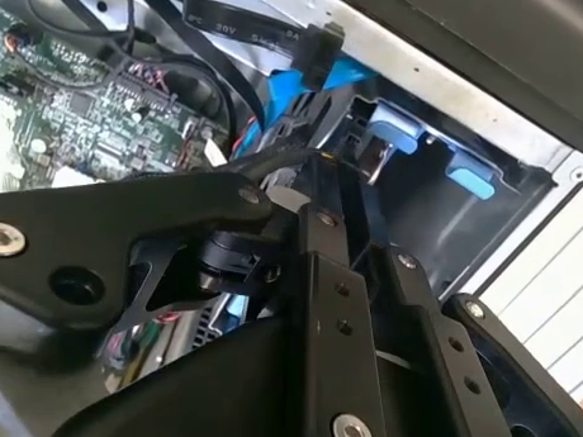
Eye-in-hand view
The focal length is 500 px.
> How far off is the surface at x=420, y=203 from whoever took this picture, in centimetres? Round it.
23 centimetres
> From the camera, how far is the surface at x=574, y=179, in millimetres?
148 millimetres
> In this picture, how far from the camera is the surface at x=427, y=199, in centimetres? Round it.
23 centimetres
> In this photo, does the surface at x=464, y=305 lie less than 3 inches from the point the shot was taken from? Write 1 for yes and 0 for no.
0
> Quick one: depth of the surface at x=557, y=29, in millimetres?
128 millimetres
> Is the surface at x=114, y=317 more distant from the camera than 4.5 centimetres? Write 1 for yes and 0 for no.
1
